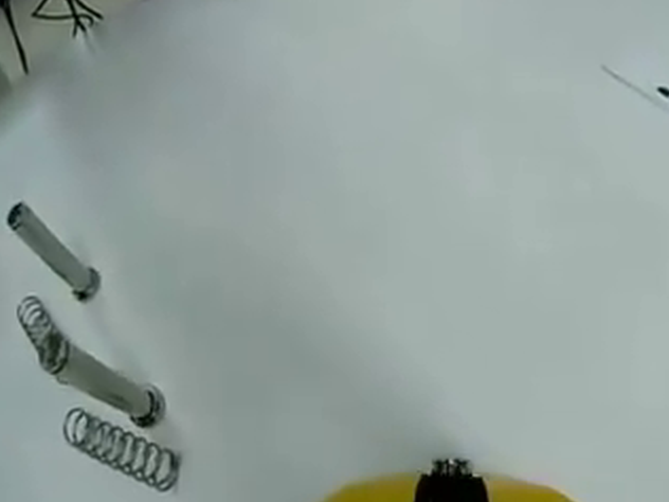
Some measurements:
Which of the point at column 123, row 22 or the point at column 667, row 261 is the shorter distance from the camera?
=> The point at column 667, row 261 is in front.
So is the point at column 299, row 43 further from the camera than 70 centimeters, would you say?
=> no
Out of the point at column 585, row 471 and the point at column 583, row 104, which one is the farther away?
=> The point at column 583, row 104 is the more distant one.
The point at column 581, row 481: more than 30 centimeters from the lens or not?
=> no
